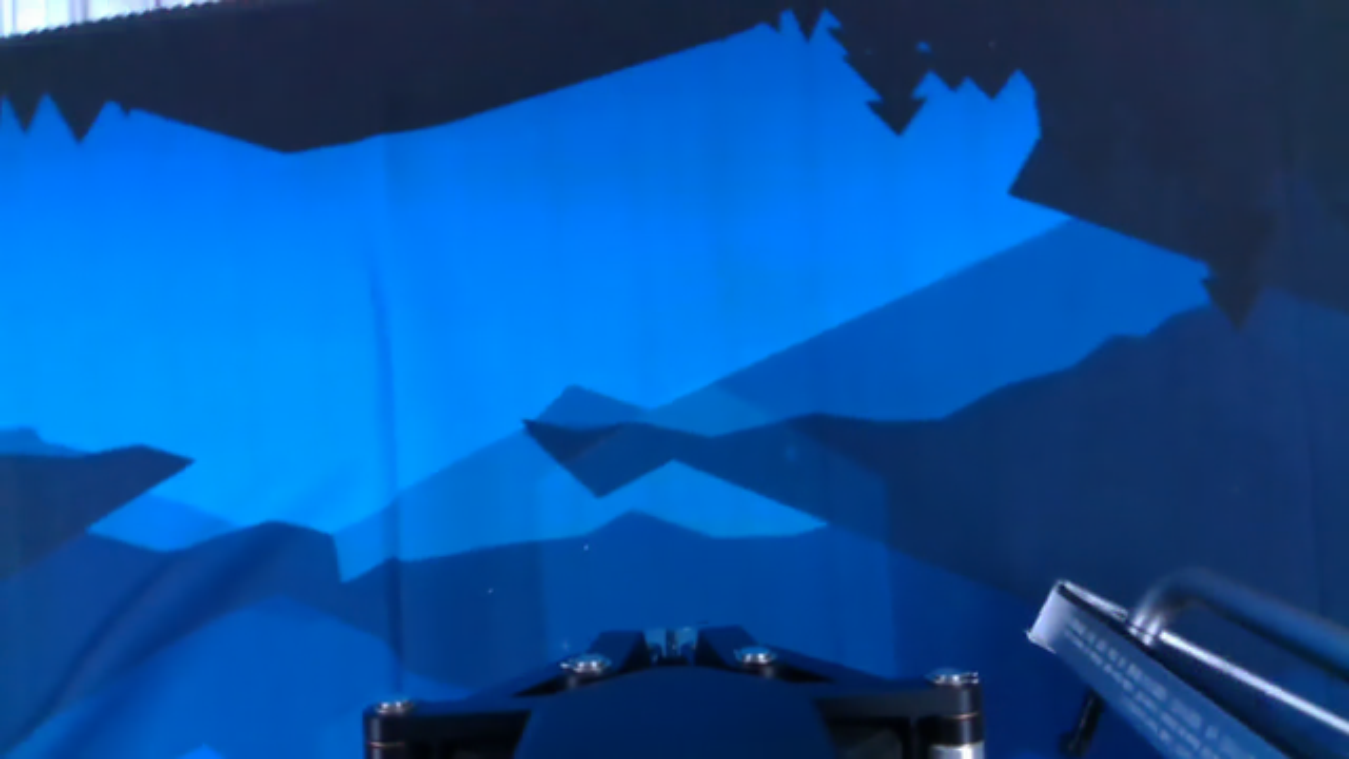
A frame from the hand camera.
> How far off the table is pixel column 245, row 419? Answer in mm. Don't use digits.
zero millimetres
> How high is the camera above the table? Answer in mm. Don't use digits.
four hundred sixty millimetres
